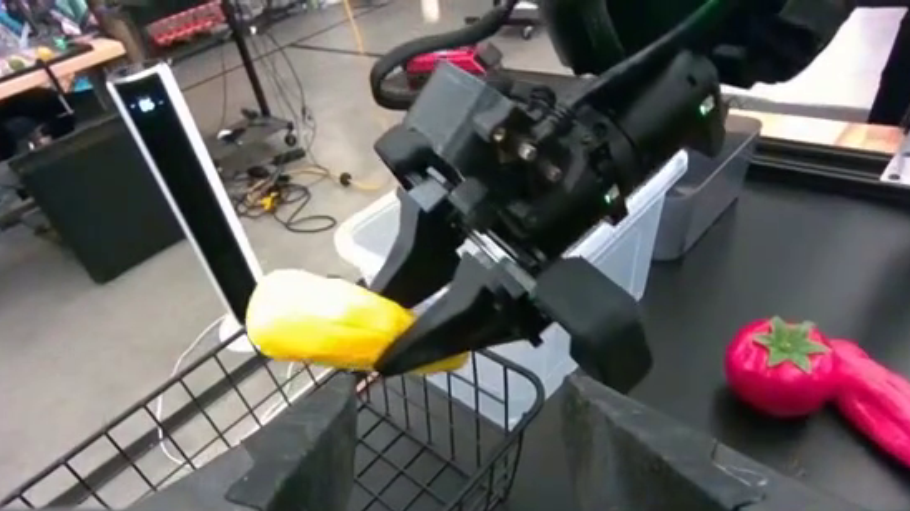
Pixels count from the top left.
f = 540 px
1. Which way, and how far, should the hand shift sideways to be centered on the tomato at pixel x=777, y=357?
right 24.3 centimetres
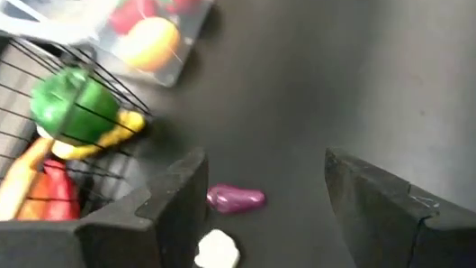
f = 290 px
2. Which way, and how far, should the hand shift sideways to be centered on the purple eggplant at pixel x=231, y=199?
left 2.0 centimetres
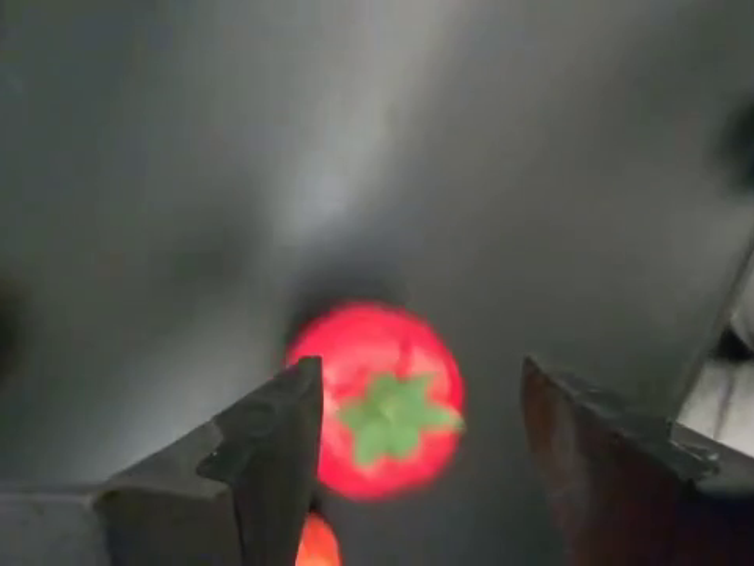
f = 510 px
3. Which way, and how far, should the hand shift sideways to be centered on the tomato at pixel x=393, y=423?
left 0.5 centimetres
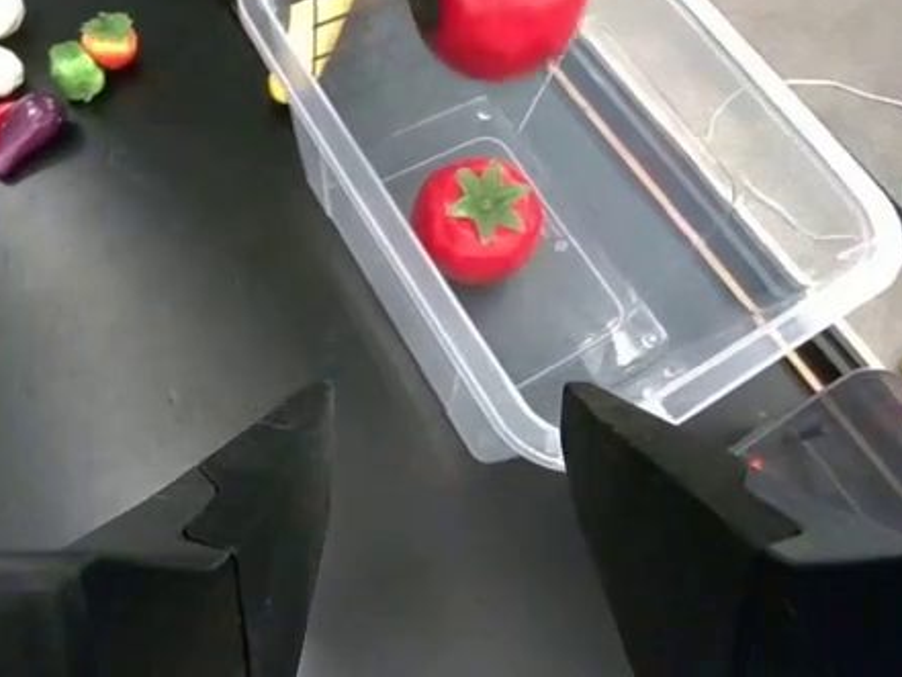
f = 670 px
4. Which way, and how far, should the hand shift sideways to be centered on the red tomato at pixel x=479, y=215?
right 2.9 centimetres
